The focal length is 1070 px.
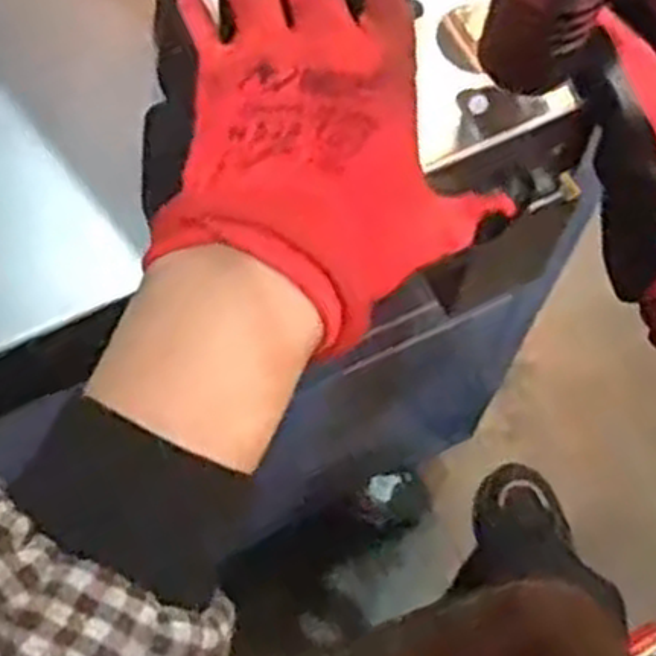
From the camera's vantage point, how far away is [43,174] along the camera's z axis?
13.58 inches

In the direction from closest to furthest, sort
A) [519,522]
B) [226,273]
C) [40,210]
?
[226,273] < [40,210] < [519,522]

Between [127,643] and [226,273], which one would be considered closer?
[127,643]

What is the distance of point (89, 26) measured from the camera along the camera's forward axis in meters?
0.370

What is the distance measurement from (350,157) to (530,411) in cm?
98.2

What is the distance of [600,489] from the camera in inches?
48.69

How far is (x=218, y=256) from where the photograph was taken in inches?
11.59

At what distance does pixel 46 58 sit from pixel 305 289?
14.1 cm

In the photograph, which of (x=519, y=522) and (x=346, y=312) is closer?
(x=346, y=312)

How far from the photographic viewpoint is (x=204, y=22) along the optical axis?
34.6cm

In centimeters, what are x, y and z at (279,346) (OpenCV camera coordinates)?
(-1.4, 0.4, 29.2)

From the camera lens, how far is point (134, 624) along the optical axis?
265mm

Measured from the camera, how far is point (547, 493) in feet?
3.982

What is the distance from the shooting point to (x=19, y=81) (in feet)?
1.170

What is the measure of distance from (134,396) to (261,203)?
0.210 feet

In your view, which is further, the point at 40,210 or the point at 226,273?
the point at 40,210

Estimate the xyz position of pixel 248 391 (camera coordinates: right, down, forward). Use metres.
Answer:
(-0.021, 0.016, 0.288)

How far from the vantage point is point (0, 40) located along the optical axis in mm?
362

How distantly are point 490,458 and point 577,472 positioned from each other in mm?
97

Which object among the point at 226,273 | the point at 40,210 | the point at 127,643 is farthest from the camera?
the point at 40,210

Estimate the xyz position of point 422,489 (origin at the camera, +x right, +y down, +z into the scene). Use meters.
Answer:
(0.103, 0.175, 1.219)

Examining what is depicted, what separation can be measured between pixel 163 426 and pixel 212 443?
1.4cm
